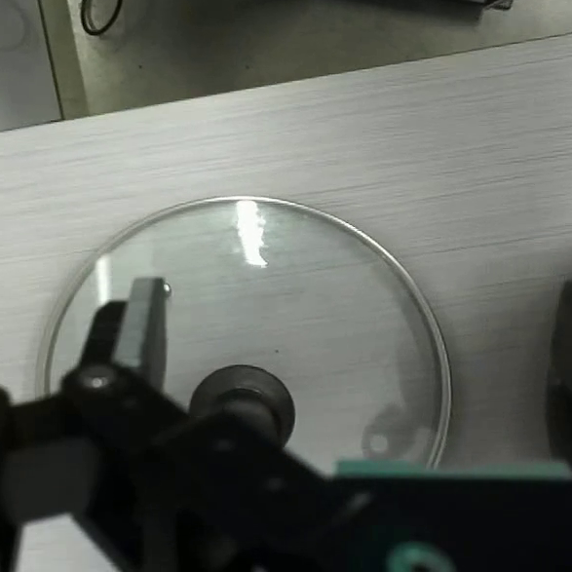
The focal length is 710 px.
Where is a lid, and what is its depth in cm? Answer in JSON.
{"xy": [297, 302], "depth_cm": 43.0}
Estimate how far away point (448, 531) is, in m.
0.086
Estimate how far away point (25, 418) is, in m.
0.111
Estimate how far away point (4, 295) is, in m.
0.443
